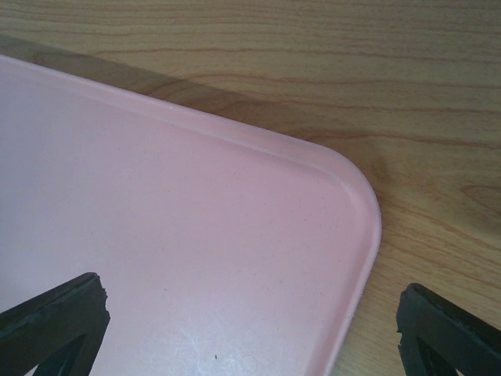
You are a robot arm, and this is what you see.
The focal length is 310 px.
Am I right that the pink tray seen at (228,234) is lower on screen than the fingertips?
No.
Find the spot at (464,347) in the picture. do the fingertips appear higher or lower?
Higher.
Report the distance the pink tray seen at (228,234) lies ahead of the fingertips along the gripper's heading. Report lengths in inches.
Approx. 2.3 inches.
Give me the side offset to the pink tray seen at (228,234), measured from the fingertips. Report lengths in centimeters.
1.3 centimeters to the left.
